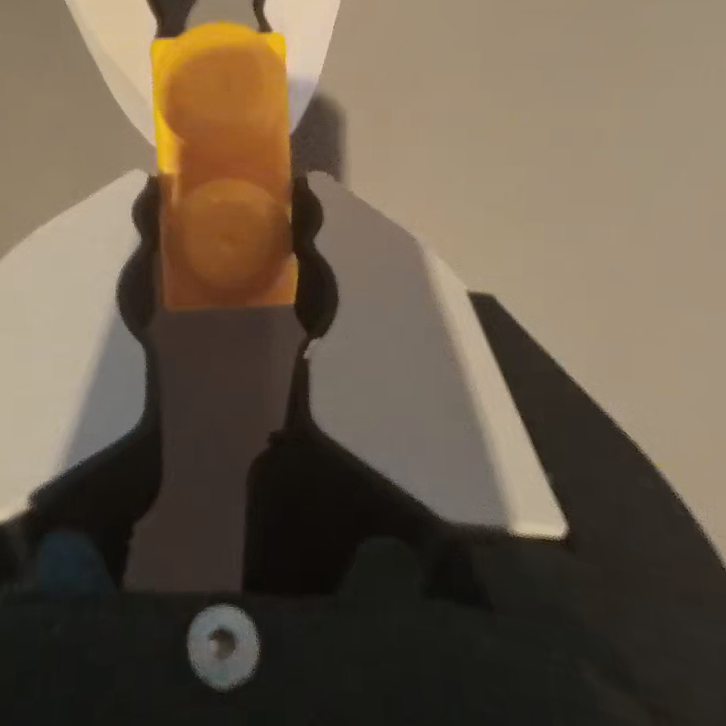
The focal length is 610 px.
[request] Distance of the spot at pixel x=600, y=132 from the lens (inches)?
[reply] 9.3 in
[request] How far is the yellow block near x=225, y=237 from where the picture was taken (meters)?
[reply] 0.114 m
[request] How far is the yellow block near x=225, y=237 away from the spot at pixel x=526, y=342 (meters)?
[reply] 0.056 m
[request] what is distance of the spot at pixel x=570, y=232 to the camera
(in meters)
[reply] 0.239 m
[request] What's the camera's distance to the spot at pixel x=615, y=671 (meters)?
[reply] 0.065 m
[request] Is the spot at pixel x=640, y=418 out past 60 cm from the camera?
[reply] No
